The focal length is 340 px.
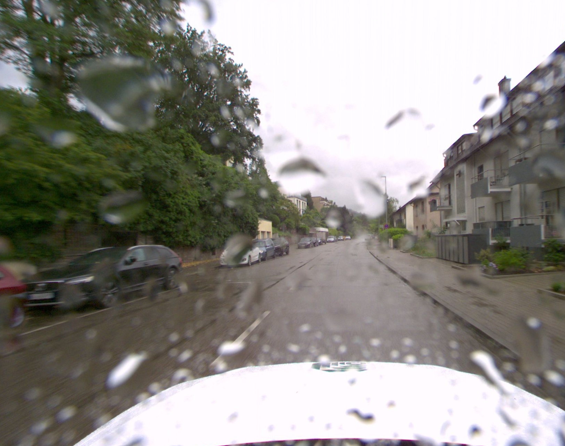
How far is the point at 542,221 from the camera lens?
39.2ft

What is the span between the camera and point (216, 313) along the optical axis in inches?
285

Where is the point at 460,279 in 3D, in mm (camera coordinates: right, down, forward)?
(5739, 1801, 9931)

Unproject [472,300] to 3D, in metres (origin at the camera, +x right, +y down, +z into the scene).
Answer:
(4.30, 1.74, 6.93)

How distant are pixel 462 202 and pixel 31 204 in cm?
2410

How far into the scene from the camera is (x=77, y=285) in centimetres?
841

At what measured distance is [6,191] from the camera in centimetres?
1089

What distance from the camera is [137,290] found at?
9.96 m

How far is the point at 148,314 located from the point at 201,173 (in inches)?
752

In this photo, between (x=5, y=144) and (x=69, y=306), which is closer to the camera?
(x=69, y=306)

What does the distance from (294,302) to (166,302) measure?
3677 millimetres

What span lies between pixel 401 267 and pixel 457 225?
43.2ft

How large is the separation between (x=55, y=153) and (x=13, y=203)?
197cm

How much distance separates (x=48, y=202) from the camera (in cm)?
1105

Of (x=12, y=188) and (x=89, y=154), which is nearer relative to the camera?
(x=12, y=188)

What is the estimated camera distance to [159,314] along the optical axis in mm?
7664

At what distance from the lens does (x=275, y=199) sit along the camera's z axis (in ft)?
188

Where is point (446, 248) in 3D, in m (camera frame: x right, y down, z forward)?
(8.91, 1.34, 16.90)

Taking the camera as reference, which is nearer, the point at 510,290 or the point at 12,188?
the point at 510,290

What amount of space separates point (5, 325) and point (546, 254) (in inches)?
618

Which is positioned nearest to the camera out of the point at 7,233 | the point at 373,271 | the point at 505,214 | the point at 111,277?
the point at 111,277

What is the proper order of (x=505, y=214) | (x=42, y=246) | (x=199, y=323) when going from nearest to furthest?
(x=199, y=323), (x=42, y=246), (x=505, y=214)

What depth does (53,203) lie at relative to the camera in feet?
36.4
